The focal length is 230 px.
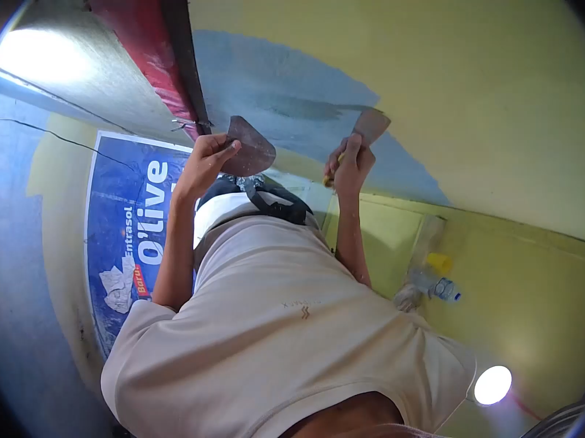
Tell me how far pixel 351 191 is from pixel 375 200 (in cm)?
123.9

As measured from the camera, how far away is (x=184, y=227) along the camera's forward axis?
339 mm

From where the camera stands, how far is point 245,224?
14.72 inches

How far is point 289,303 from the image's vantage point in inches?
8.21

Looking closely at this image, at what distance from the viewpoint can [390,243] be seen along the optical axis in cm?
134.0

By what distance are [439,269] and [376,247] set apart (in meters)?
0.577

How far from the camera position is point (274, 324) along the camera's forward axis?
0.183 metres

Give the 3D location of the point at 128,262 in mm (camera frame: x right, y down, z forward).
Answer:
(-1666, 441, 1800)

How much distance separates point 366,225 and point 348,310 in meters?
1.430

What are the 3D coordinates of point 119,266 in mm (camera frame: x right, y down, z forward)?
(-1787, 487, 1768)

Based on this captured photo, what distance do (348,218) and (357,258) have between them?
0.080 meters

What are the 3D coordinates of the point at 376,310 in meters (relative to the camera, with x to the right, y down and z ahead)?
(0.093, 0.103, 0.224)

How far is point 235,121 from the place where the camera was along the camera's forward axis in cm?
33.6

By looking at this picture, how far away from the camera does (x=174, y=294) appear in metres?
0.347

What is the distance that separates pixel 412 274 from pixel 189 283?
100.2 cm

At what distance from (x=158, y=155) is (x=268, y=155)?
1770 millimetres

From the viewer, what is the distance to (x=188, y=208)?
0.333 m

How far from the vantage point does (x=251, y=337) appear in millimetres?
169
